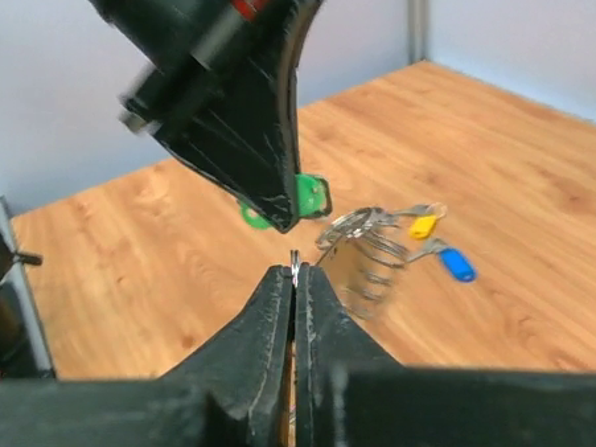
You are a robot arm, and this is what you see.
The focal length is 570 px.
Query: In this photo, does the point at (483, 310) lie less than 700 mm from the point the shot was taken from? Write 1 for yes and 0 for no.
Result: 1
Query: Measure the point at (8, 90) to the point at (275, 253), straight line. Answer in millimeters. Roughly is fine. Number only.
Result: 408
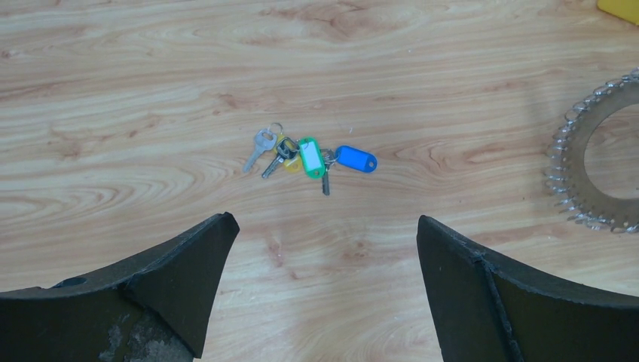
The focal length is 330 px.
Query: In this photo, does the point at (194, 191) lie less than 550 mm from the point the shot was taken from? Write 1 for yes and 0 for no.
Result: 1
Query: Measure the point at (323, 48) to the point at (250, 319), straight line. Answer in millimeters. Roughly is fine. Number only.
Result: 317
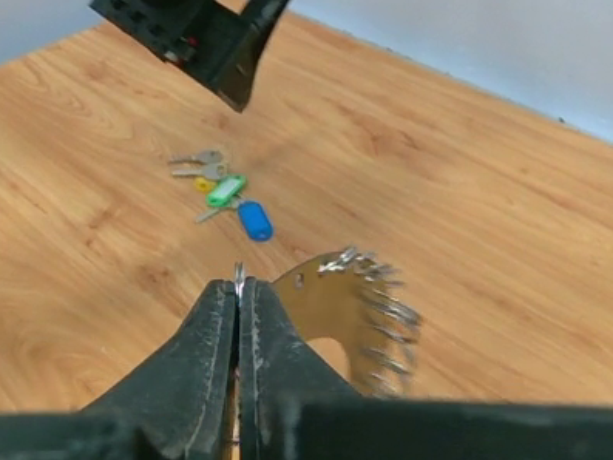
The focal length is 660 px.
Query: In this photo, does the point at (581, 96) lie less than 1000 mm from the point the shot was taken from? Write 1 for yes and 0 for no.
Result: 1
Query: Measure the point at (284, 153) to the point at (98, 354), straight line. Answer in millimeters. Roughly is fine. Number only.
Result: 280
